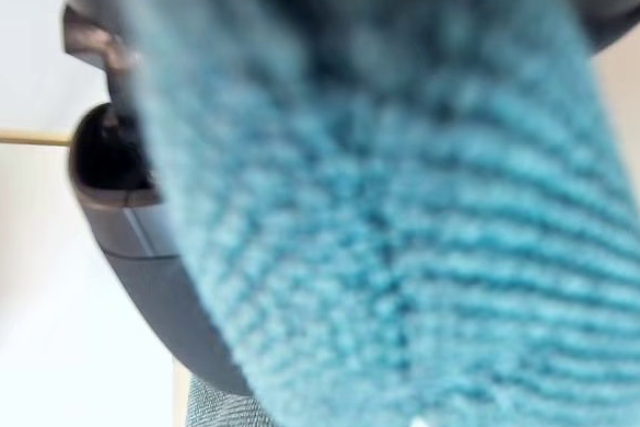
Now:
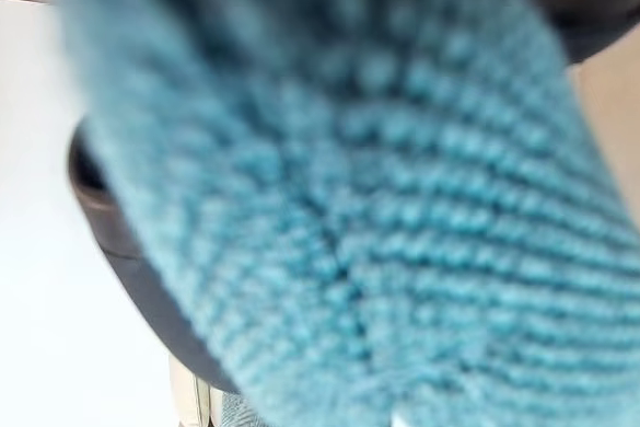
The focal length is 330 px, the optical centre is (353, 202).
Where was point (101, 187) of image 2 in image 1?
on the gripper
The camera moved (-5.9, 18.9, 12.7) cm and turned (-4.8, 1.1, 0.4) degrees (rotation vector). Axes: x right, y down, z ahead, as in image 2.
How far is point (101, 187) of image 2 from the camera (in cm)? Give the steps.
In image 1: it moves with the camera, so can't triangulate
Depth ≈ 6.0 cm
